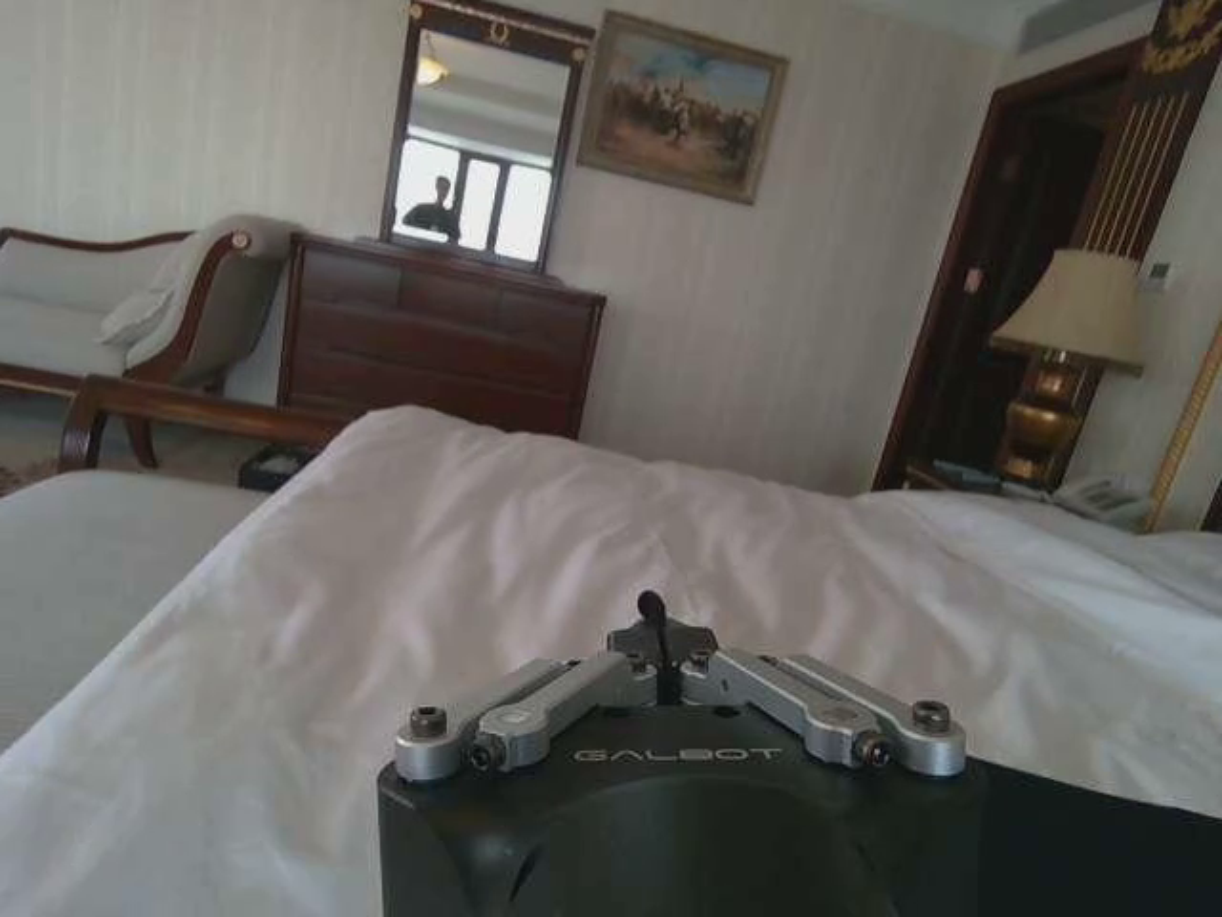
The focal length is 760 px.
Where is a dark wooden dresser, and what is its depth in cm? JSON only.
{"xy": [392, 325], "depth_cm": 279.3}
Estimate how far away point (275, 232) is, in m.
2.573
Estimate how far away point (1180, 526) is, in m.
2.077
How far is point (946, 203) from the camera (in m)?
3.428
